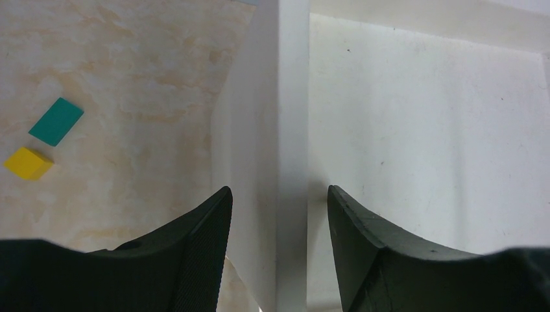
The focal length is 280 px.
1. In gripper-forward terms, how far away is the yellow brick at column 27, row 162 from the tips (metres)? Number only.
0.096
2. What's the approach-axis offset to the green brick at column 59, row 118 from the fingertips (metres)? Number only.
0.150
3. which way to nudge the arm for the green brick at column 59, row 118, left or right
left
4. What is the lateral distance, with direction, from the gripper tips to the yellow brick at column 27, row 162 (metres)? Number only. Positive means right.
-0.259
